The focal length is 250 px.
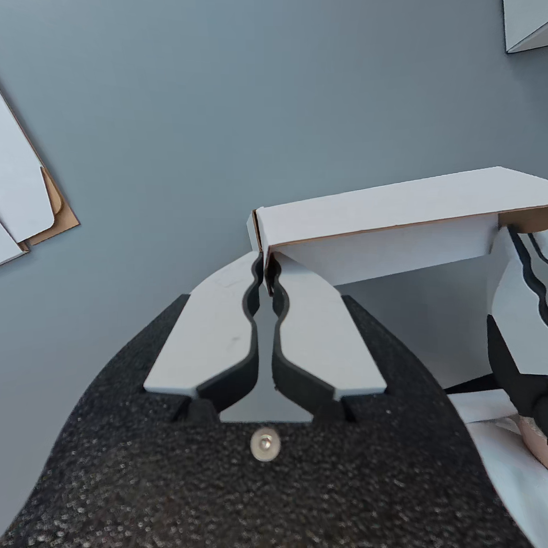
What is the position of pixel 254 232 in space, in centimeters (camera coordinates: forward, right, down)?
(17.1, -1.4, -2.9)

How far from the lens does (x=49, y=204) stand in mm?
211

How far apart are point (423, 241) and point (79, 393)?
1.110 feet

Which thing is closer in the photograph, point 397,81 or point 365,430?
point 365,430

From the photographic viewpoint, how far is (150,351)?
0.071m

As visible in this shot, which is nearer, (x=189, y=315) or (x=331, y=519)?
(x=331, y=519)

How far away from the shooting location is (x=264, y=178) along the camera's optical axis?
23.7 cm

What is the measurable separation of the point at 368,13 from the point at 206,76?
0.156 meters

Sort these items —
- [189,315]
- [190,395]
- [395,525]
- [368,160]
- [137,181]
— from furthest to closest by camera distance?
[368,160] > [137,181] > [189,315] > [190,395] > [395,525]

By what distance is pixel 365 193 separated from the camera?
0.490 feet

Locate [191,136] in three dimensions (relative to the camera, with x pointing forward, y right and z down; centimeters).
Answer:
(22.3, -7.6, -12.6)

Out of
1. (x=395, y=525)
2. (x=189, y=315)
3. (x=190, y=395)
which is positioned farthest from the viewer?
(x=189, y=315)

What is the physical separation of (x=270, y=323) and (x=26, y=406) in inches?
10.26

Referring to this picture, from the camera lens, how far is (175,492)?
4.2 cm

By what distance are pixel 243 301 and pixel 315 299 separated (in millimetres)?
27

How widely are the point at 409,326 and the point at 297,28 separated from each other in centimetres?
31.2

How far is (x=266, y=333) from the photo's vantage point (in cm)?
26.2

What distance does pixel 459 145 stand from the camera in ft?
0.837

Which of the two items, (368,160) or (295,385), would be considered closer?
(295,385)

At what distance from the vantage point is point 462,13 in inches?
9.26

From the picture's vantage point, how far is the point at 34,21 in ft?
0.639

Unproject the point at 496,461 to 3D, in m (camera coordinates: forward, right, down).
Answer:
(0.295, 0.259, 0.218)

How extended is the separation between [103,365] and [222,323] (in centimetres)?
24.0
